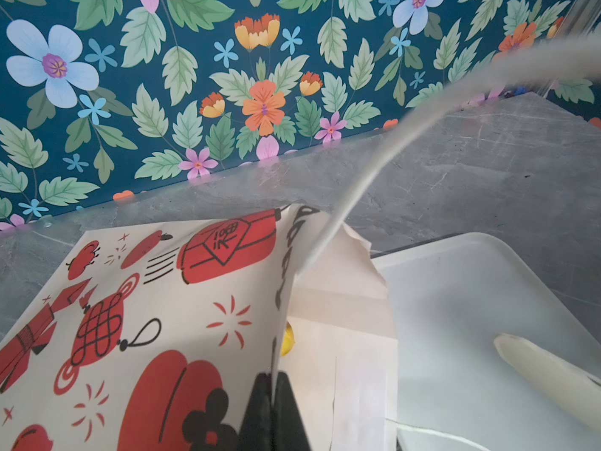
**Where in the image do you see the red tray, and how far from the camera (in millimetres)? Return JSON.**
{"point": null, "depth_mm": null}

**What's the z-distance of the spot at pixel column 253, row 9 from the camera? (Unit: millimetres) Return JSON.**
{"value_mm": 358}

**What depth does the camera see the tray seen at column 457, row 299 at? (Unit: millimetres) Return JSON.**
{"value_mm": 334}

